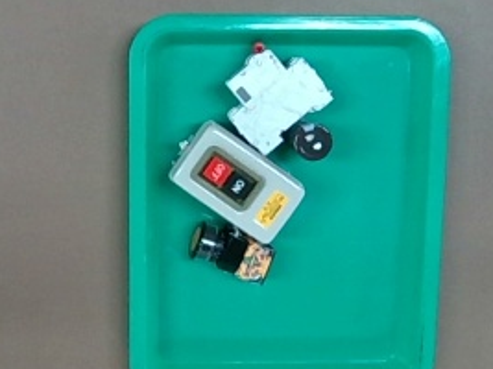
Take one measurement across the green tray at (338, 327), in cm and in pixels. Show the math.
Actual size ~ 26.2 cm
Opposite edges: (130, 208), (442, 208)
Size in the image = 442 - 130 = 312 px
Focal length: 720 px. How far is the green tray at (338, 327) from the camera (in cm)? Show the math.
Depth = focal length * actual size / size in the image = 720 * 26.2 / 312 = 60.5 cm
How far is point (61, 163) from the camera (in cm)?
61.4
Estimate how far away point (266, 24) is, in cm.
58.1
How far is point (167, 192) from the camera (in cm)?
61.1
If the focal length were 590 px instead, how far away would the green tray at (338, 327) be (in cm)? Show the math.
Depth = focal length * actual size / size in the image = 590 * 26.2 / 312 = 49.5 cm
